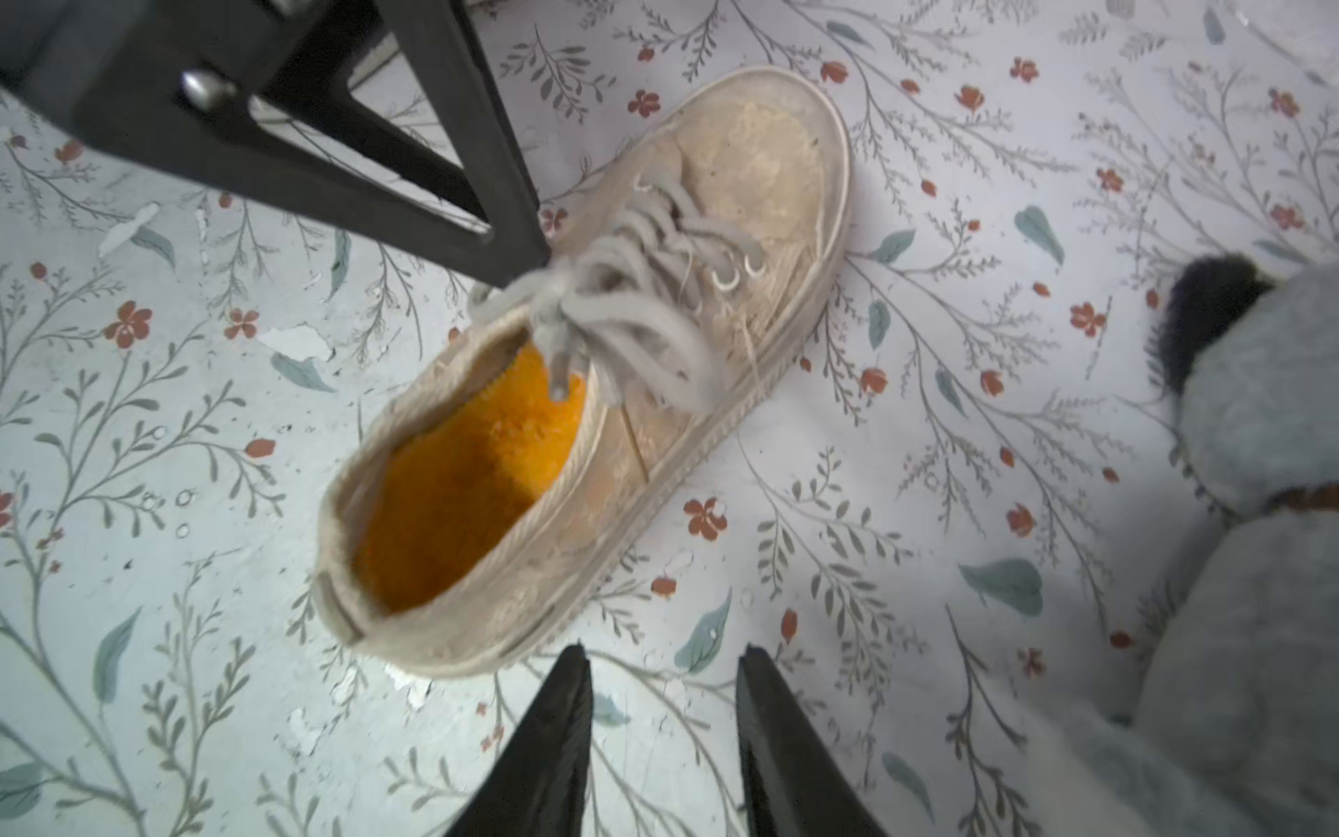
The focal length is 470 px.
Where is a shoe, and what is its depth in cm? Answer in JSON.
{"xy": [662, 321], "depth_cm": 11.4}
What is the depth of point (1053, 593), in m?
0.186
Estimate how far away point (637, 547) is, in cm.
18.4
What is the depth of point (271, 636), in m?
0.170
